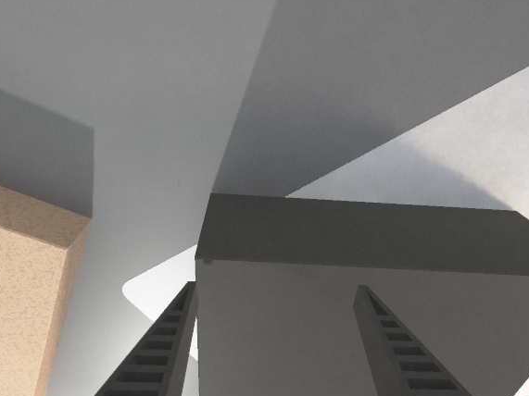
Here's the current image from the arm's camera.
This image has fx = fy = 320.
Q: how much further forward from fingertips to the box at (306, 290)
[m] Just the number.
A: 0.008
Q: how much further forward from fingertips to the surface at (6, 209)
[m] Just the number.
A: 0.050
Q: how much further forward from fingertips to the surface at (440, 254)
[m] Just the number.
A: 0.021
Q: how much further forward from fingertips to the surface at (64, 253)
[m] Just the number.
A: 0.036
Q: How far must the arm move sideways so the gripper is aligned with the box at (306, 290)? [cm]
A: right by 1.4
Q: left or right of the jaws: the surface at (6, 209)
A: left
